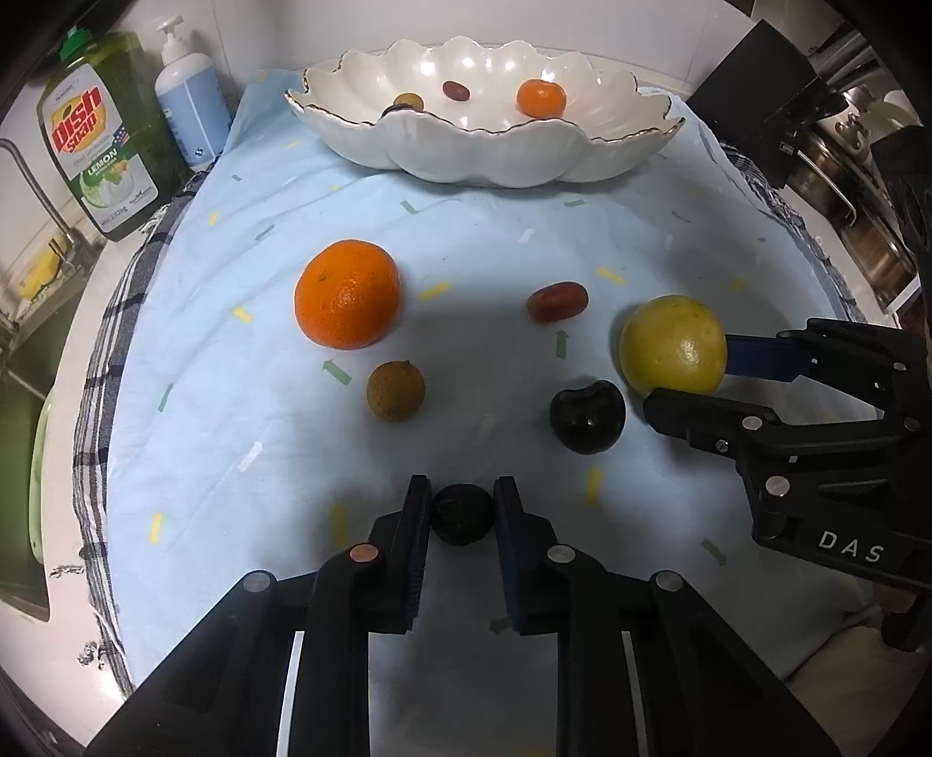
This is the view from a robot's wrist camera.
Q: If the small dark fruit at (587, 418) and the brown round fruit at (396, 390) traded places in a tray, with the small dark fruit at (587, 418) moving to where the brown round fruit at (396, 390) is, which way in the image would the small dark fruit at (587, 418) move, left or right?
A: Left
Q: Turning the picture a quarter turn counterclockwise, is the brown round fruit at (396, 390) then above or below the small dark fruit at (587, 418)?
A: Below
